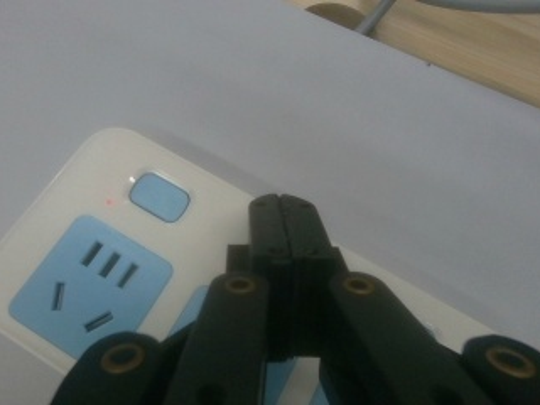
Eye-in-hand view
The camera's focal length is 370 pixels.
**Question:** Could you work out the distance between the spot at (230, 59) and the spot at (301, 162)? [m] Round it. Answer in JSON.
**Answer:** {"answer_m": 0.06}

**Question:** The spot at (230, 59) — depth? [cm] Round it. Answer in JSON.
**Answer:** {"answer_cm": 17}

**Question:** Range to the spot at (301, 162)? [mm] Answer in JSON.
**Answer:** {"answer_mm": 159}

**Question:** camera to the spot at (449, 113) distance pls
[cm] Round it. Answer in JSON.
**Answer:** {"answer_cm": 18}

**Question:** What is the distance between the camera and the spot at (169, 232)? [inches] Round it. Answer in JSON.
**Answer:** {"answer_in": 4}

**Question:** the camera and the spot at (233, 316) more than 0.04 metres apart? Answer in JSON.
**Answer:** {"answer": true}

